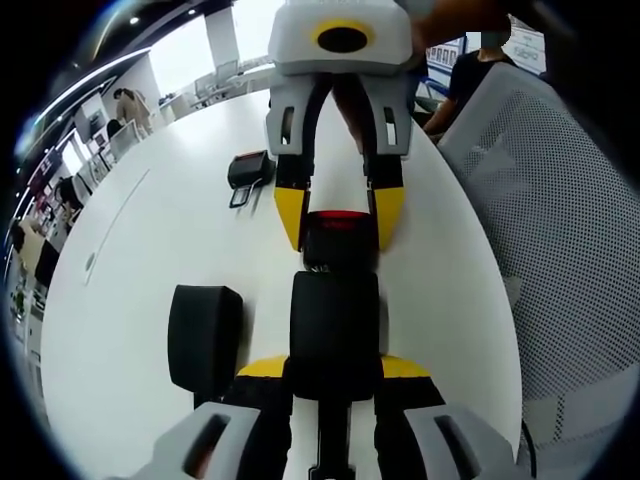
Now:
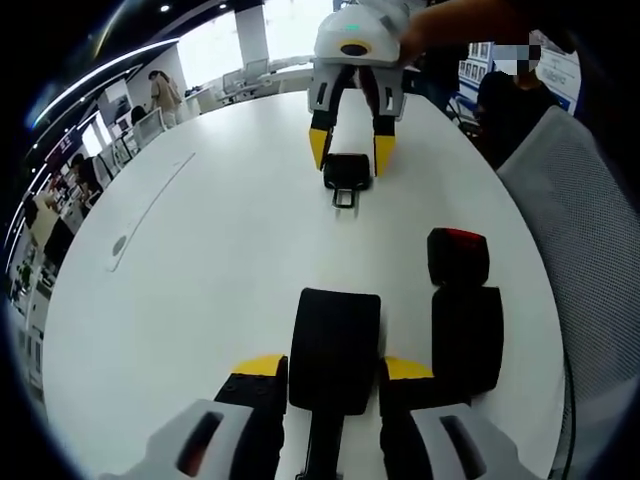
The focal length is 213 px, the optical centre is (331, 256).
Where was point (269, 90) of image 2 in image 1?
[240, 91]
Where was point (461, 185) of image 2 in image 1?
hidden
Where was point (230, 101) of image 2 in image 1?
[203, 105]
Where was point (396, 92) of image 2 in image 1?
moved
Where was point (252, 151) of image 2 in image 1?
[189, 163]
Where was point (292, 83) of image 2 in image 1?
[259, 82]
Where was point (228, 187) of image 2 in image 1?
[164, 200]
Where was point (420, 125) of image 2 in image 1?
hidden
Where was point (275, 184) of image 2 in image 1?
[196, 193]
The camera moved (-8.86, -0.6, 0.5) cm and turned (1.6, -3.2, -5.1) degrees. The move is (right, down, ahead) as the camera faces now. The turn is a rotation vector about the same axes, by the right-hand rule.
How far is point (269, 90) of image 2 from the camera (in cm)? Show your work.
In image 1: (240, 91)
Lens distortion: too large to triangulate
Depth ≈ 294.3 cm
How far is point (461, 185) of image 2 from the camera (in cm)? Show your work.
In image 1: hidden, so can't triangulate
Depth ≈ 22.5 cm
